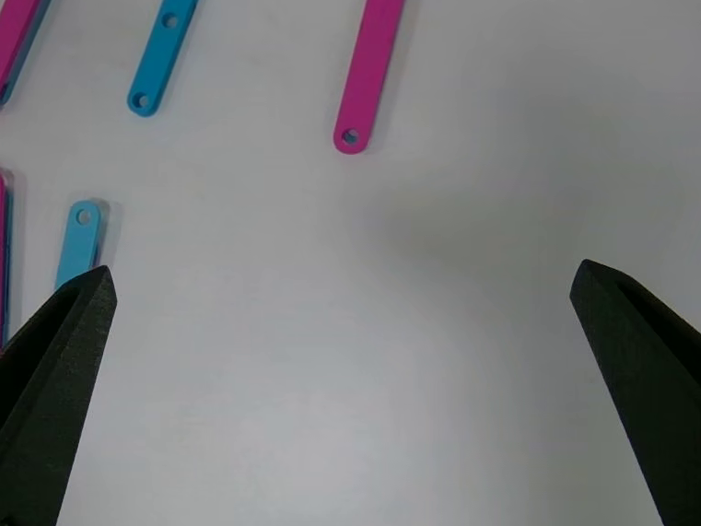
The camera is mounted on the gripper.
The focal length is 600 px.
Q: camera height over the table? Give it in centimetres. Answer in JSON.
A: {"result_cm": 34.0}
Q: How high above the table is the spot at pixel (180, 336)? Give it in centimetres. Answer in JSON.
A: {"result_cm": 0.0}
